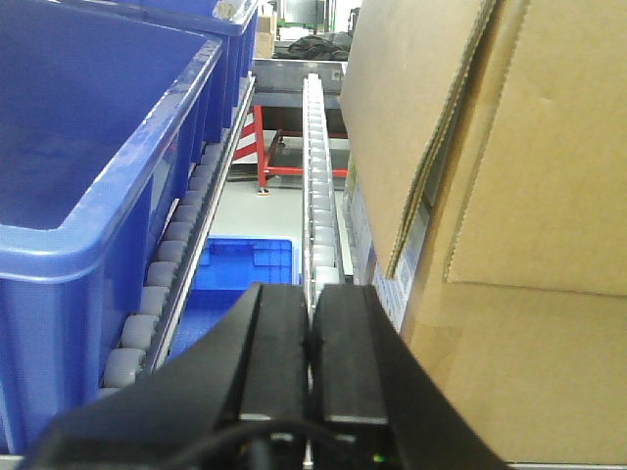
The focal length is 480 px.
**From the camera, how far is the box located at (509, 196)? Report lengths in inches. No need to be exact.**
8

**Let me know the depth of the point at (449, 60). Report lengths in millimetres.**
216

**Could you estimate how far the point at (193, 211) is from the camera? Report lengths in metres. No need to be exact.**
0.55

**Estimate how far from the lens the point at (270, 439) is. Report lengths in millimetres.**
69

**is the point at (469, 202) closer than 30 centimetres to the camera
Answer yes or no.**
Yes.

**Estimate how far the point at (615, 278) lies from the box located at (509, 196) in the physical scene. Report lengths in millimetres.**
70

